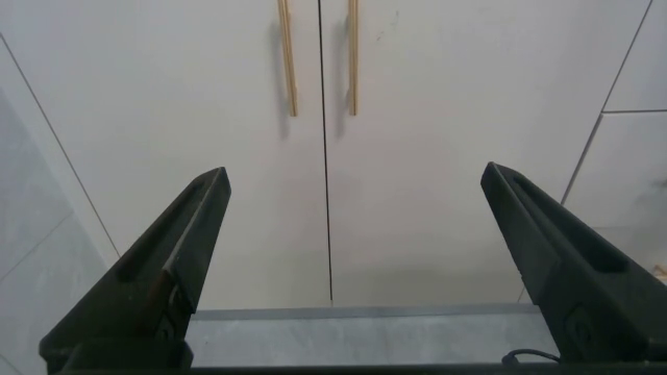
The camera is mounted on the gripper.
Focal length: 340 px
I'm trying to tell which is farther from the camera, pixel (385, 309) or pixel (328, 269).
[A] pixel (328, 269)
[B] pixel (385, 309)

B

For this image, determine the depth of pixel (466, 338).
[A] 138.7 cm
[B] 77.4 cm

B

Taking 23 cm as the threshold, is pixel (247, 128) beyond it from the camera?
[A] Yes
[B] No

A

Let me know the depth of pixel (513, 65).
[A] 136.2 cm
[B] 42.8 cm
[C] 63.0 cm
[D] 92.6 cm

B

